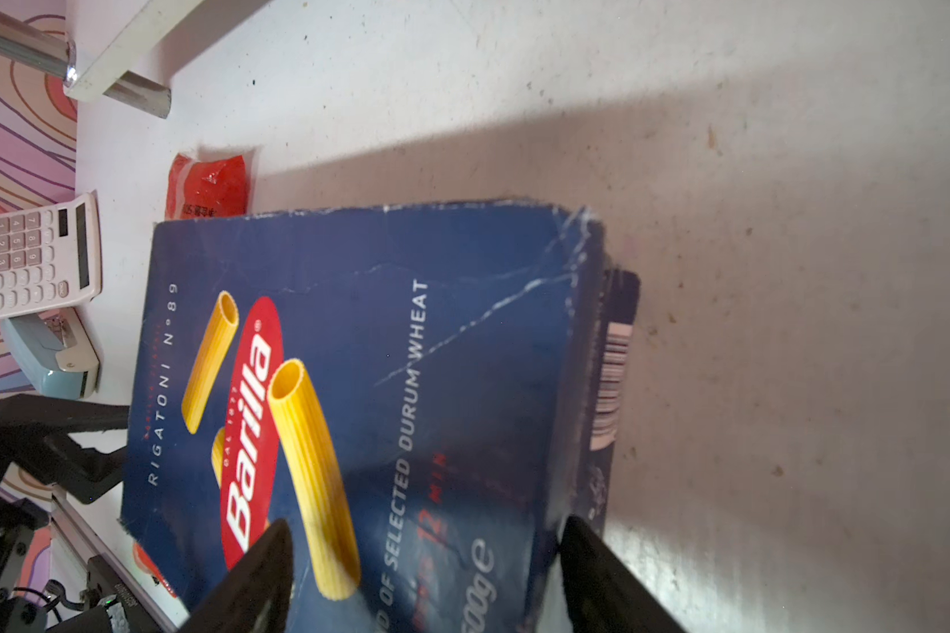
the box seen at <435, 310> approach depth from the jaw tips: 0.015 m
the box seen at <435, 310> offset above or below gripper aim (wrist camera): 0.051 m up
the box seen at <435, 310> left/right from fingers: 0.005 m right
